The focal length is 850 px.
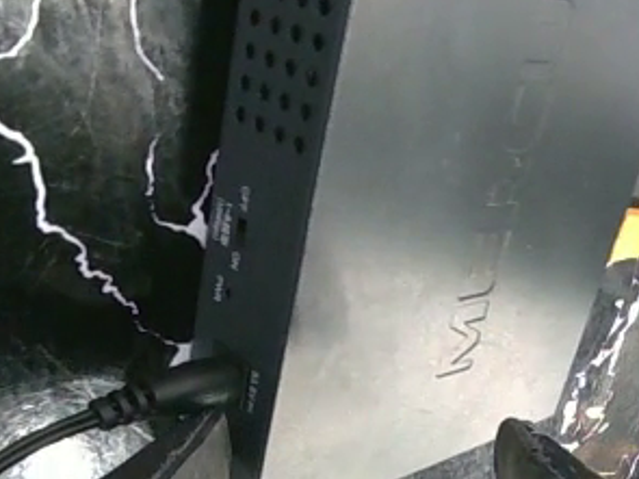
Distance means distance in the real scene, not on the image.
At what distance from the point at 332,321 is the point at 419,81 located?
0.04 metres

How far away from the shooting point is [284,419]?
14.1 centimetres

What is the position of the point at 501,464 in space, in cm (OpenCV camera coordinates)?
(3.3, 4.1, 14.8)

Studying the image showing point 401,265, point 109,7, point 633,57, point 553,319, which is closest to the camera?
point 109,7

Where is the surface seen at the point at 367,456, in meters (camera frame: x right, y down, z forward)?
(0.009, 0.042, 0.161)

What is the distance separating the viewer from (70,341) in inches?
5.51

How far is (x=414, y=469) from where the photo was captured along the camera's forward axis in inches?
6.95

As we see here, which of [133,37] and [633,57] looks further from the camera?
[633,57]

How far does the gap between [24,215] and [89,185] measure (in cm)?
1.1

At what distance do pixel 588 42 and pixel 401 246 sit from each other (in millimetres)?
52

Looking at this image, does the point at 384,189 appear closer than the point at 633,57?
Yes

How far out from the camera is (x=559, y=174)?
167mm

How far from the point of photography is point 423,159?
0.455ft

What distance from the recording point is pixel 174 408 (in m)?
0.14

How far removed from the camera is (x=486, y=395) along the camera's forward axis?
0.18 metres

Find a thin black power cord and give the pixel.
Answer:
(44, 443)

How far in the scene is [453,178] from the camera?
0.15 m

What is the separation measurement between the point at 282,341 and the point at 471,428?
0.229ft
